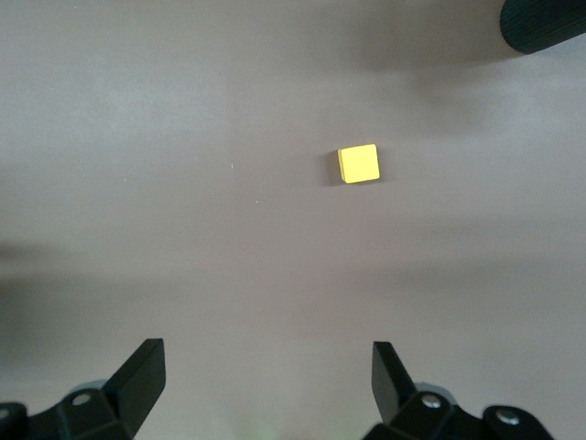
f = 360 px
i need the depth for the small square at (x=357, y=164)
roughly 50.5 cm
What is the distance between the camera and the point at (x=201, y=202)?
roughly 56.9 cm
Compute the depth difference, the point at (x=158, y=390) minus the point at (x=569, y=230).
roughly -42.4 cm
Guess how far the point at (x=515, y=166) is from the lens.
roughly 55.2 cm
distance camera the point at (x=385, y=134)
roughly 54.5 cm
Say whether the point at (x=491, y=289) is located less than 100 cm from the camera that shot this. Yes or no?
yes
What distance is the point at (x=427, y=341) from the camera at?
roughly 61.3 cm
